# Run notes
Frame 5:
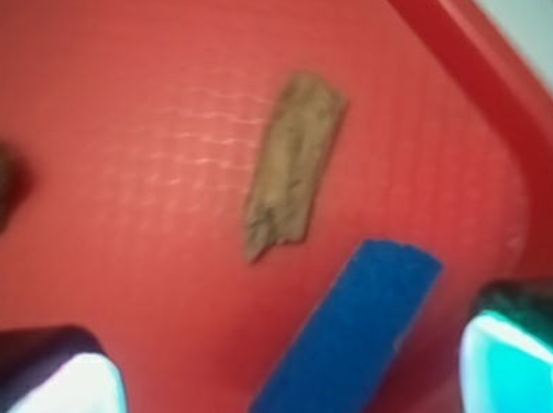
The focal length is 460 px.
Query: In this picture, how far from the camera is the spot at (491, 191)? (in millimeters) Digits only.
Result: 159
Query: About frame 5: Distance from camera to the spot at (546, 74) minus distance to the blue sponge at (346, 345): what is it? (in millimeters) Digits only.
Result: 26
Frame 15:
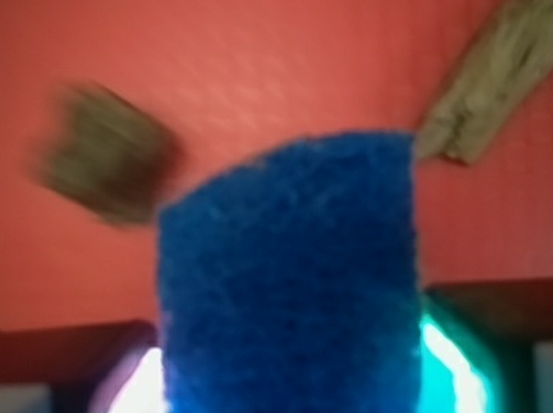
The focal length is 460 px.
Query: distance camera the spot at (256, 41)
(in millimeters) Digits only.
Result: 134
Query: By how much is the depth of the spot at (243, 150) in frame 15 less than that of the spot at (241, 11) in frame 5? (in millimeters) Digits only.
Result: 31
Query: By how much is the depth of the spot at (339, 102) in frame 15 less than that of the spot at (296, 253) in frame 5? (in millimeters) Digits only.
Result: 26
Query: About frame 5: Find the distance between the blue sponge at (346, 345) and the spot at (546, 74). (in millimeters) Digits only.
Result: 125
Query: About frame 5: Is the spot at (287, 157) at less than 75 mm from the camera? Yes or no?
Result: no
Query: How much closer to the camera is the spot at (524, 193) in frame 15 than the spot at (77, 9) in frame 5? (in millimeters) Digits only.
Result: 35
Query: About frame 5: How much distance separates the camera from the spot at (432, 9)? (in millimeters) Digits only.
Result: 153
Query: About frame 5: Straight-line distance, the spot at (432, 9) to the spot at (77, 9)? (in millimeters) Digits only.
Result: 131
